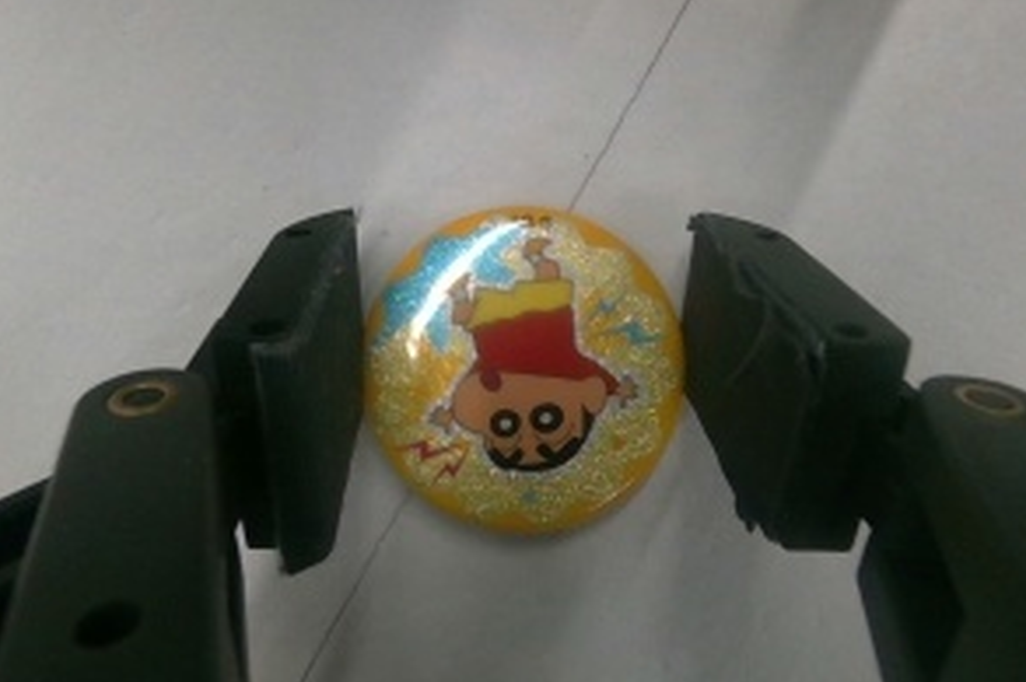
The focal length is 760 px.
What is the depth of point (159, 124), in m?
0.110
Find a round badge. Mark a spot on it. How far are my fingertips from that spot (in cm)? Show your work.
Where the fingertips would meet: at (506, 313), depth ≈ 10.8 cm
Round badge: at (520, 334), depth ≈ 9.3 cm
Ahead = object depth - fingertip depth = 9.3 - 10.8 = -1.5 cm
Right of the fingertips ≈ 0.1 cm
Down from the fingertips ≈ 0.3 cm
Distance = √(ahead² + right² + down²) = √((-1.5)² + 0.1² + 0.3²) = 1.5 cm
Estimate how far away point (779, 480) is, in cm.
7.7
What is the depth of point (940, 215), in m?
0.108
